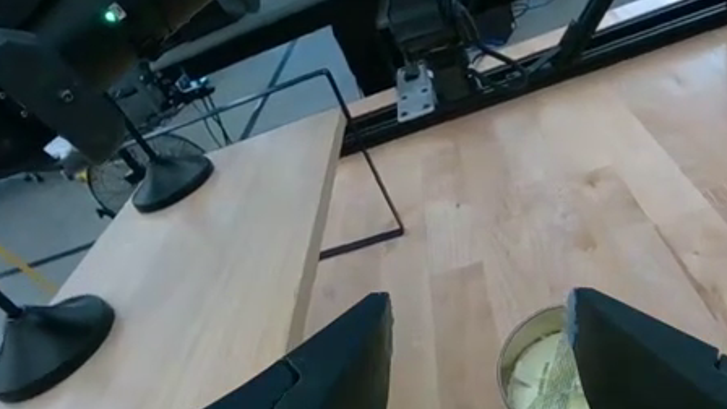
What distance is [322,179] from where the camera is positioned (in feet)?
1.19

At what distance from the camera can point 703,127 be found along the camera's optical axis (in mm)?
460

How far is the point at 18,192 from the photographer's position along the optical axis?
171.96 inches

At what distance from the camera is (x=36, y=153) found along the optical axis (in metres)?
0.25

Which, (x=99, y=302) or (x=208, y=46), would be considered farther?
(x=208, y=46)

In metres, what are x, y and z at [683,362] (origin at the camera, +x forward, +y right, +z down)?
(0.066, 0.043, 0.021)

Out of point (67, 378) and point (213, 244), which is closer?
point (67, 378)

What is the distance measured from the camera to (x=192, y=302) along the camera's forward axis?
1.008 ft

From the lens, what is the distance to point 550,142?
0.55 metres

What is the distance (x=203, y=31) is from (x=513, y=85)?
64.5cm

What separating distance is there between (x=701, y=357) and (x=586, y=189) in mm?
428

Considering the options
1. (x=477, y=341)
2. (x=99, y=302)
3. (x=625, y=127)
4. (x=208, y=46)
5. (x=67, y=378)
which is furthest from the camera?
(x=208, y=46)

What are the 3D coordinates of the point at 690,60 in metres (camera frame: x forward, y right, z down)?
(0.558, 0.372, -0.164)

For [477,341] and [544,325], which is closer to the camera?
[544,325]

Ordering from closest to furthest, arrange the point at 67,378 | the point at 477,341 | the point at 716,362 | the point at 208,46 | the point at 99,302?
the point at 716,362, the point at 67,378, the point at 99,302, the point at 477,341, the point at 208,46

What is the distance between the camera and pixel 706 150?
0.43 meters

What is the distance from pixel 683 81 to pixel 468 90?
257 mm

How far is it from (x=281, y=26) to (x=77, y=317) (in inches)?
30.73

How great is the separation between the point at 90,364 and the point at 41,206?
13.393 ft

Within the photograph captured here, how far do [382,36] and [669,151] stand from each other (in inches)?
25.17

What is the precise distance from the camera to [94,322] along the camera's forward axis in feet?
1.03

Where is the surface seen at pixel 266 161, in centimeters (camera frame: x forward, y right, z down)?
(42.9, -7.5, -3.4)

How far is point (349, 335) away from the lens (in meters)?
0.08
